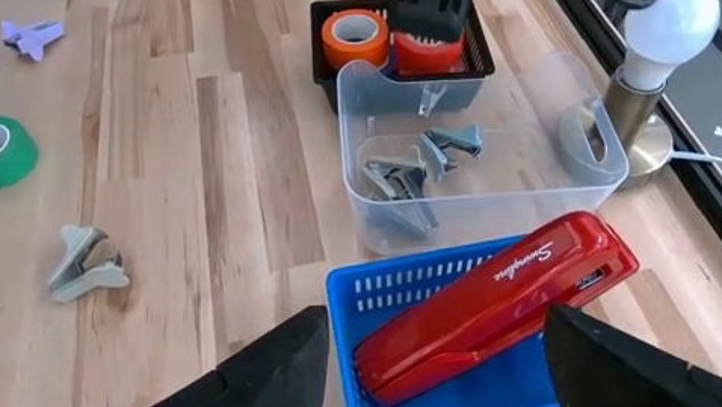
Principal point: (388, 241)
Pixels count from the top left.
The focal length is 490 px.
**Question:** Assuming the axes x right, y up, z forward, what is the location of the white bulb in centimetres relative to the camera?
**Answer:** [18.1, 13.9, 32.4]

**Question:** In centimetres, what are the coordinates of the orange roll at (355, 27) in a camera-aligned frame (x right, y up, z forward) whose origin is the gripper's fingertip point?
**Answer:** [-5.2, 21.7, 35.6]

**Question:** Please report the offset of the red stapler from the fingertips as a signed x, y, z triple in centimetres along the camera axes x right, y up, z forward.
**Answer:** [7.3, 0.6, 13.5]

